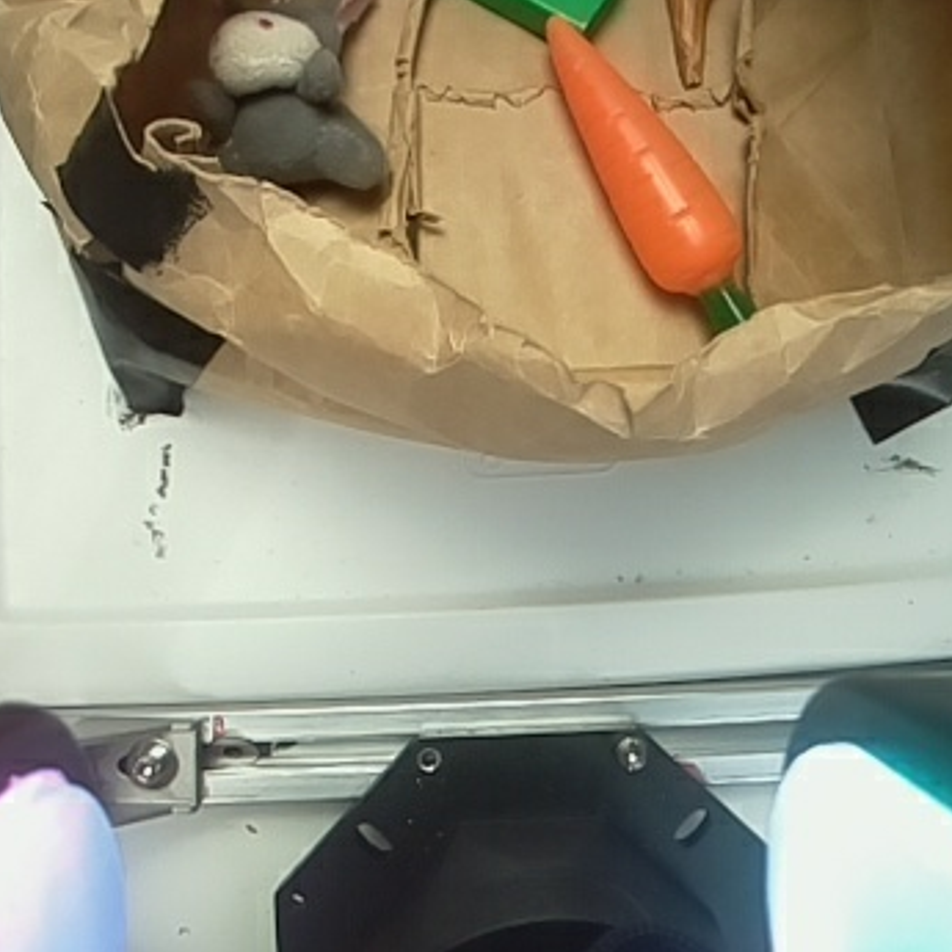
If this photo were mirrored left to right, would the carrot end up on the left half?
Answer: yes
To move the carrot toward the middle of the image, do I slide it left or right?
Answer: left
